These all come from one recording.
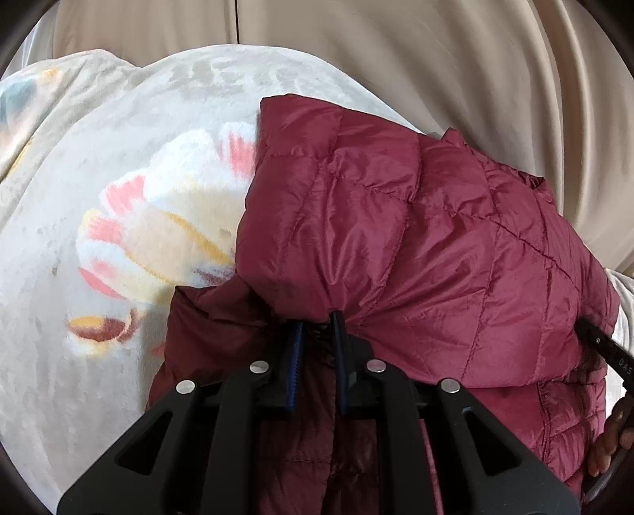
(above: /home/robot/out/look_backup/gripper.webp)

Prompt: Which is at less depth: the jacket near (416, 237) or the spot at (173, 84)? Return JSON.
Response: {"value": "jacket near (416, 237)"}

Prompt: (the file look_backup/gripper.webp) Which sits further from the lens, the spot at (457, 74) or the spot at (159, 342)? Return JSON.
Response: {"value": "spot at (457, 74)"}

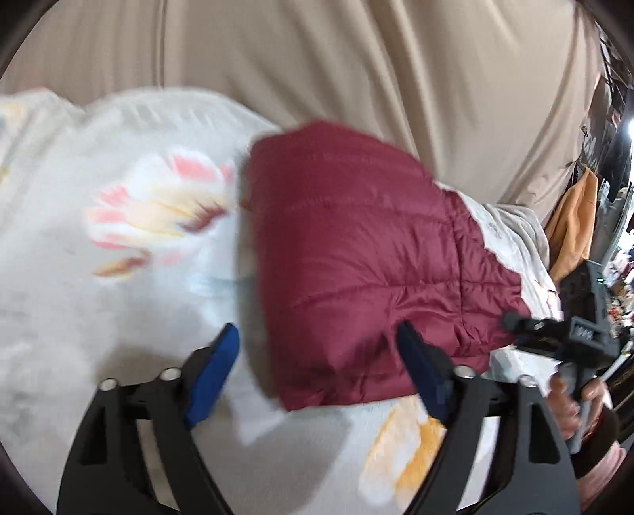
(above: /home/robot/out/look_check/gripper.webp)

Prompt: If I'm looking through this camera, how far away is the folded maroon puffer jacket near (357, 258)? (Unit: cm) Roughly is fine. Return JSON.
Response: {"value_cm": 15}

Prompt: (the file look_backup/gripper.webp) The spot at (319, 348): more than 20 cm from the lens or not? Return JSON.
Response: {"value": false}

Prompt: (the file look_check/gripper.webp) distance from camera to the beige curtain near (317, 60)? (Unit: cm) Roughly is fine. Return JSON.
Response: {"value_cm": 30}

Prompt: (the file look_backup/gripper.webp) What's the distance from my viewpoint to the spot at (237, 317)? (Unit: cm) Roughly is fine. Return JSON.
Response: {"value_cm": 11}

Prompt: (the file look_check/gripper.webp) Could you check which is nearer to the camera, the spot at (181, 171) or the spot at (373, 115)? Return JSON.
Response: {"value": "spot at (181, 171)"}

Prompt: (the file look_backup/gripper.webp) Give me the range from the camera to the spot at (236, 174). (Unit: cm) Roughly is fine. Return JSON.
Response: {"value_cm": 17}

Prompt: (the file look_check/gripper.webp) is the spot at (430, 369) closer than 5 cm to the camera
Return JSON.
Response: {"value": false}

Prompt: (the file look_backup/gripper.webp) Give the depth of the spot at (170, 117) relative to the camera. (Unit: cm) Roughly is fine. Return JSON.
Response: {"value_cm": 17}

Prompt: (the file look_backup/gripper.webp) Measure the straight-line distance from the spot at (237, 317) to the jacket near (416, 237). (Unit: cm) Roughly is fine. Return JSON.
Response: {"value_cm": 12}

